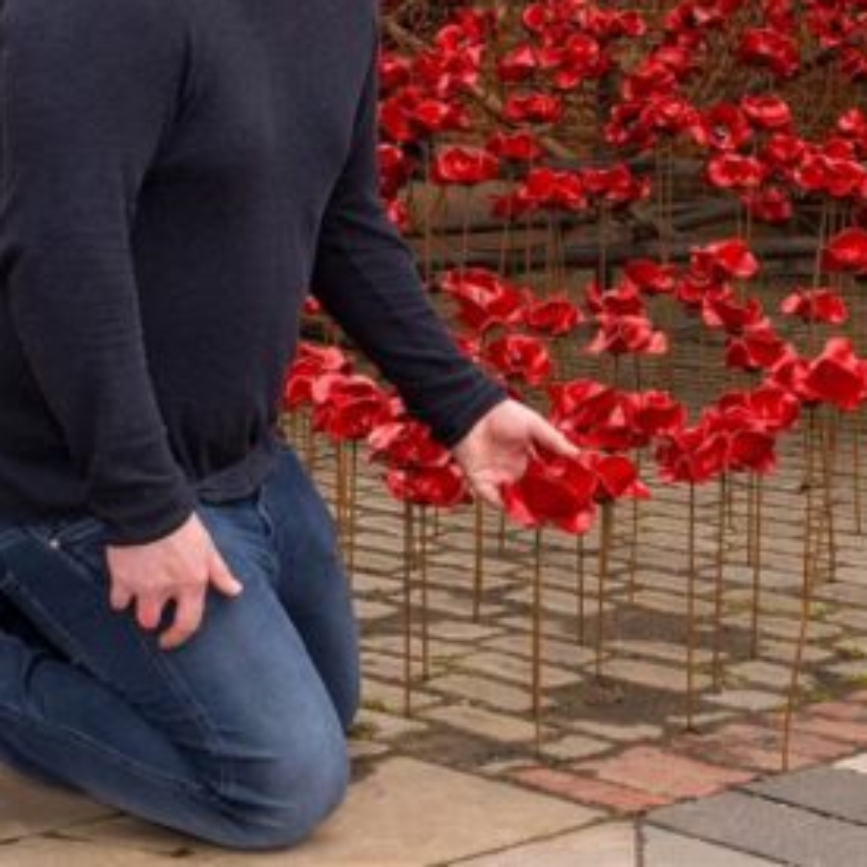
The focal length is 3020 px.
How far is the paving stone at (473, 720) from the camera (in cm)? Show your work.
Endpoints: (427, 711), (536, 739)
True size: about 18.0 cm
Apparent size = sqrt((536 - 427)^2 + (739 - 711)^2) = 113 px
Depth = focal length * true size / apparent size = 3020 * 18.0 / 113 = 481.1 cm
